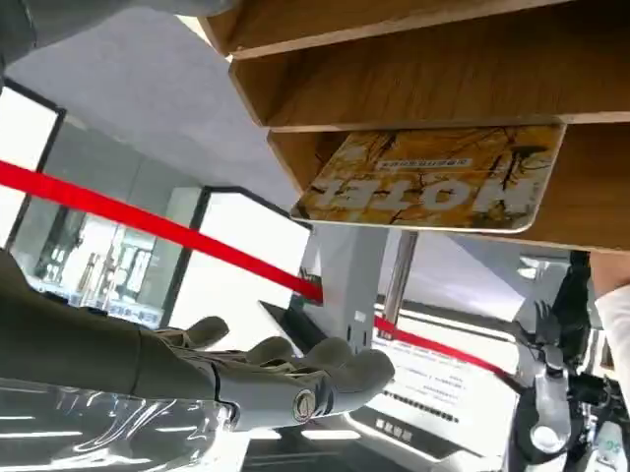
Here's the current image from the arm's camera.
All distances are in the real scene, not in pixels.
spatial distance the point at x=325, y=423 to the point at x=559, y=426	23.0 feet
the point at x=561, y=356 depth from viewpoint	5.3 feet
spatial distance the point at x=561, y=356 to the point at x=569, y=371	0.3 feet
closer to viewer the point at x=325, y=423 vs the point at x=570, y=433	the point at x=570, y=433
